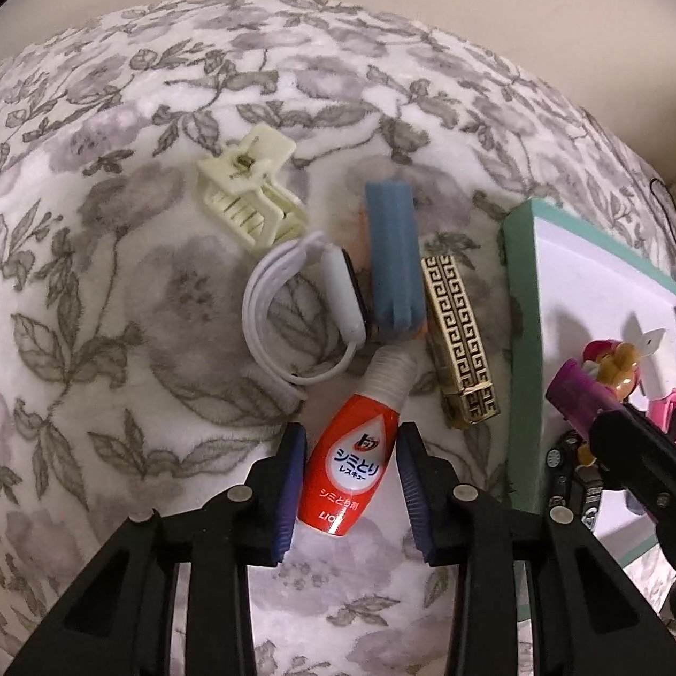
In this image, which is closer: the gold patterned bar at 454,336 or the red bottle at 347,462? It's the red bottle.
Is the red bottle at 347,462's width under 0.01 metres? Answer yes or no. no
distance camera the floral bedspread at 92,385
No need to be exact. It's roughly 5 inches from the lens.
